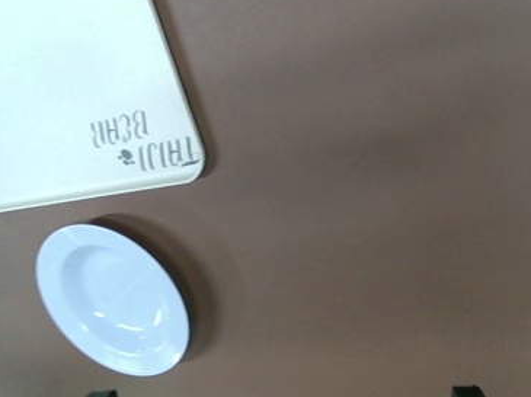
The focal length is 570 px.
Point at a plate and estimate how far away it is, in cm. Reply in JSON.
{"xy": [112, 298], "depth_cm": 72.2}
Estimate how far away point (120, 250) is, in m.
0.664
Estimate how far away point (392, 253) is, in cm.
56.9
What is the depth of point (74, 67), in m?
0.605
